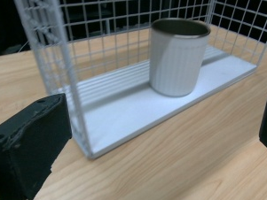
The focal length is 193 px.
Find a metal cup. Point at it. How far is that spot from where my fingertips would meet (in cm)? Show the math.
Where the fingertips would meet: at (169, 108), depth ≈ 11.2 cm
Metal cup: at (178, 55), depth ≈ 25.8 cm
Forward = object depth − fingertip depth = 25.8 − 11.2 = 14.6 cm
Right of the fingertips ≈ 2.6 cm
Down from the fingertips ≈ -6.8 cm
Straight-line distance = √(forward² + right² + down²) = √(14.6² + 2.6² + (-6.8)²) = 16.3 cm
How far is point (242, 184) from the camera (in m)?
0.219
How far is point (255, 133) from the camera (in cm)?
28.2
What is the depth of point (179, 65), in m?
0.268
